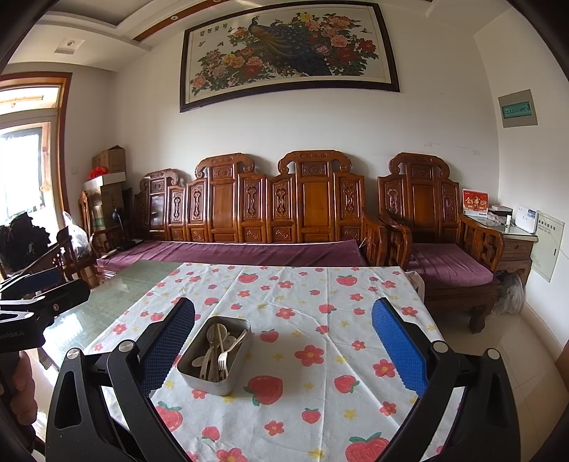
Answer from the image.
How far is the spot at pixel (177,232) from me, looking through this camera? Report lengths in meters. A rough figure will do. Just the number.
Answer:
1.7
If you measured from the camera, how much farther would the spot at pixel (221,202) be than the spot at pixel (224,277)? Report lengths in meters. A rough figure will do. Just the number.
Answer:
0.8
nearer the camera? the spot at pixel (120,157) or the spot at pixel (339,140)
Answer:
spot at pixel (339,140)
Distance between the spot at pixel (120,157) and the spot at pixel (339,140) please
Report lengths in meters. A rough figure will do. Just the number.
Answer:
2.2
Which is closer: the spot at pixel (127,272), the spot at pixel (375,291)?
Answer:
spot at pixel (375,291)
